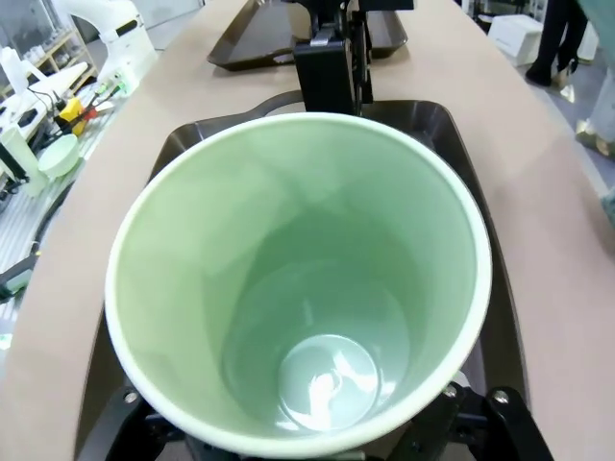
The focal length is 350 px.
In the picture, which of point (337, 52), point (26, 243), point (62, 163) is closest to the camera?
point (337, 52)

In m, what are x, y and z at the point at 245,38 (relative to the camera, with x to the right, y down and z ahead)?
(-0.108, -0.346, 0.522)

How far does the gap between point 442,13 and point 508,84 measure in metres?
0.268

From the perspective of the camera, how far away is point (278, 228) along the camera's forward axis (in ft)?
0.464

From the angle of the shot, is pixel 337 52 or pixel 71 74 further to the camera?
pixel 71 74

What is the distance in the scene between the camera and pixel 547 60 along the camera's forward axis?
65.24 inches

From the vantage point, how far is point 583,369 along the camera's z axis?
0.590ft

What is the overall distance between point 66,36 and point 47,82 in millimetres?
2288

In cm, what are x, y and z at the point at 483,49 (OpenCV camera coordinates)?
(26.7, -29.1, 42.7)

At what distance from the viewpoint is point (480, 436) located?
86 mm

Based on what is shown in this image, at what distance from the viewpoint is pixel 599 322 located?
195 mm

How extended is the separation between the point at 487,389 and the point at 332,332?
0.110 meters

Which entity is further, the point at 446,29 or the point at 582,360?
the point at 446,29

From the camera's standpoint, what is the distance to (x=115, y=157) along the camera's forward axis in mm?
386

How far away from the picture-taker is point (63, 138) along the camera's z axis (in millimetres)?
637

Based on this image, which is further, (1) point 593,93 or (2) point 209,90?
(1) point 593,93

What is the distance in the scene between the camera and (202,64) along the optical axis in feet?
1.627

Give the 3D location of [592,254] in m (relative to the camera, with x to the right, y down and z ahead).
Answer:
(0.242, 0.012, 0.226)

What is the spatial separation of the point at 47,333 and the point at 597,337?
46.8 cm

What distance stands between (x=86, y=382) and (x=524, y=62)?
2.778 metres

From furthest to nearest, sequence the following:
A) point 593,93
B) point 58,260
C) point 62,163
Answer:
point 593,93 → point 62,163 → point 58,260

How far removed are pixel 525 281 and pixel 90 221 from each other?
0.416 m

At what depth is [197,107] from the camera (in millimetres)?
417
